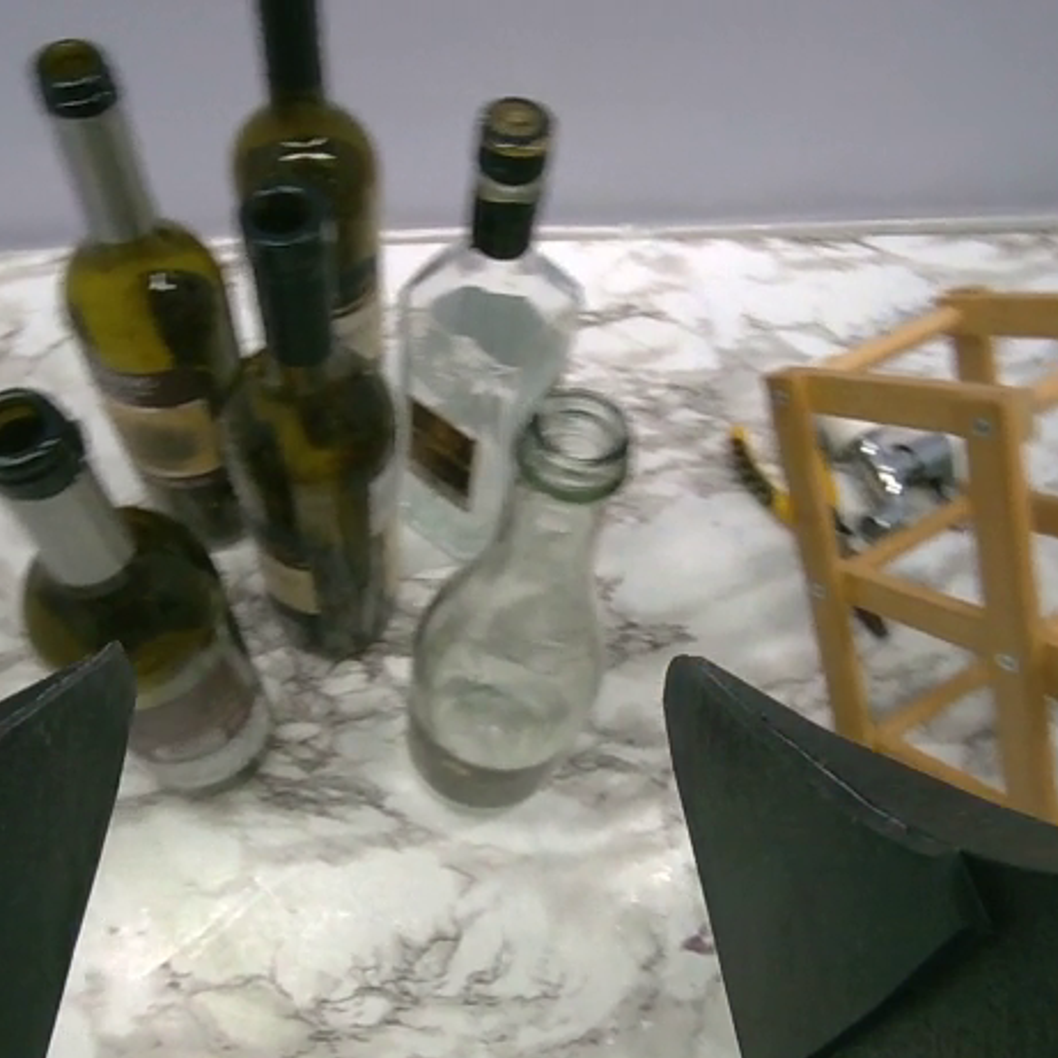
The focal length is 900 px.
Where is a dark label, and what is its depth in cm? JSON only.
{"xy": [444, 453], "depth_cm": 46.1}
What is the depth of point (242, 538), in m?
0.55
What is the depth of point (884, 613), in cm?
43.1
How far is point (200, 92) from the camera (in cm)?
57.0
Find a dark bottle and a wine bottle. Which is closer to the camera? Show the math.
Dark bottle: pixel (310, 414), depth ≈ 34.6 cm
Wine bottle: pixel (118, 574), depth ≈ 29.9 cm
Depths: 29.9 < 34.6
Answer: wine bottle
